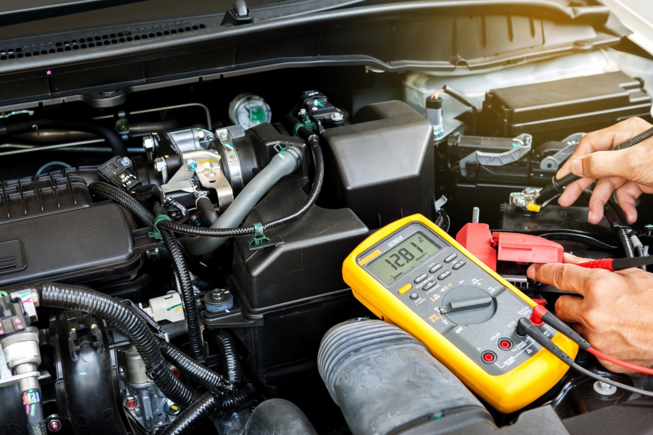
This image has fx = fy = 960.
* **the multimeter rotary dial at (468, 306) camera depth:** 76.4 centimeters
* **Euclidean the red battery terminal cover at (506, 245)–the yellow multimeter at (456, 310):** 9.9 centimeters
* **camera range to the black hose at (269, 224):** 80.0 centimeters
* **sensor-to-spot at (414, 89) distance:** 112.5 centimeters
* **the corrugated rubber hose at (124, 327) depth:** 74.1 centimeters
* **depth to the yellow multimeter at (456, 310):** 76.4 centimeters
* **the red battery terminal cover at (506, 245) depth from viewpoint:** 83.2 centimeters
